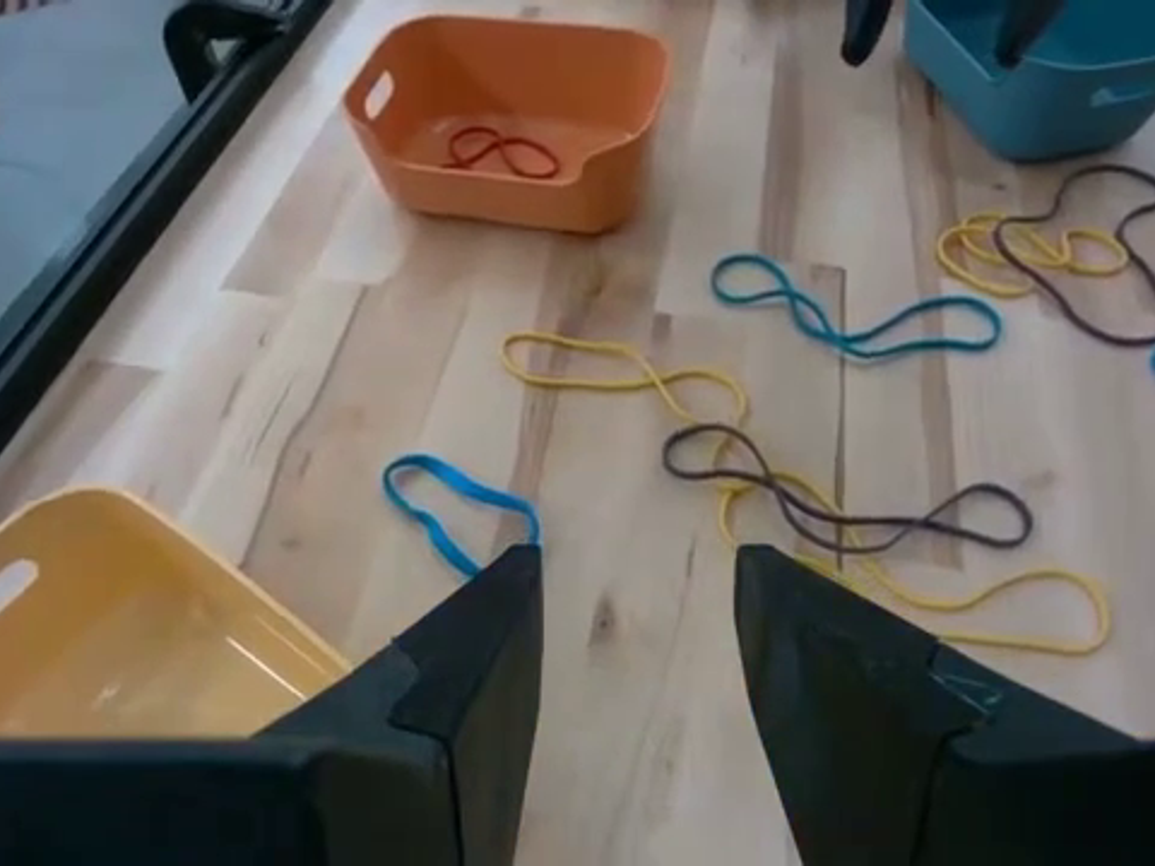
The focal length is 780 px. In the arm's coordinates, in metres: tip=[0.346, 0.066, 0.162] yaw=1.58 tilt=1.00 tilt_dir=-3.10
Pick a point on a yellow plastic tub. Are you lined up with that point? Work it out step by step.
Yellow plastic tub: pixel (90, 633)
Where the gripper would land, going straight down: (635, 826)
Offset right in the image: about -0.195 m
Offset up in the image: about 0.065 m
Image right, in the arm's axes = (cos(yaw), sin(yaw)) = (cos(1.58), sin(1.58)) = (-0.009, 1.000)
Image up, in the arm's axes = (-sin(yaw), cos(yaw)) = (-1.000, -0.009)
Move = offset right * image right + offset up * image up = -0.195 * (-0.009, 1.000) + 0.065 * (-1.000, -0.009) = (-0.063, -0.196) m
Goal = tip + move = (0.346, 0.066) + (-0.063, -0.196) = (0.283, -0.130) m
Distance to move = sqrt((-0.063)^2 + (-0.196)^2) = 0.206 m
Lined up (within 0.02 m)? 0.206 >= 0.02, so no
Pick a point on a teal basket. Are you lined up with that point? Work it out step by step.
Teal basket: pixel (1047, 109)
Where the gripper would land, going straight down: (635, 826)
Offset right in the image: about 0.222 m
Offset up in the image: about 0.311 m
Image right, in the arm's axes = (cos(yaw), sin(yaw)) = (cos(1.58), sin(1.58)) = (-0.009, 1.000)
Image up, in the arm's axes = (-sin(yaw), cos(yaw)) = (-1.000, -0.009)
Move = offset right * image right + offset up * image up = 0.222 * (-0.009, 1.000) + 0.311 * (-1.000, -0.009) = (-0.313, 0.219) m
Goal = tip + move = (0.346, 0.066) + (-0.313, 0.219) = (0.033, 0.285) m
Distance to move = sqrt((-0.313)^2 + 0.219^2) = 0.382 m
Lined up (within 0.02 m)? 0.382 >= 0.02, so no
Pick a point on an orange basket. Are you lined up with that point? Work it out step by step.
Orange basket: pixel (475, 87)
Where the gripper would land, going straight down: (635, 826)
Offset right in the image: about -0.071 m
Offset up in the image: about 0.378 m
Image right, in the arm's axes = (cos(yaw), sin(yaw)) = (cos(1.58), sin(1.58)) = (-0.009, 1.000)
Image up, in the arm's axes = (-sin(yaw), cos(yaw)) = (-1.000, -0.009)
Move = offset right * image right + offset up * image up = -0.071 * (-0.009, 1.000) + 0.378 * (-1.000, -0.009) = (-0.377, -0.074) m
Goal = tip + move = (0.346, 0.066) + (-0.377, -0.074) = (-0.031, -0.008) m
Distance to move = sqrt((-0.377)^2 + (-0.074)^2) = 0.384 m
Lined up (within 0.02 m)? 0.384 >= 0.02, so no
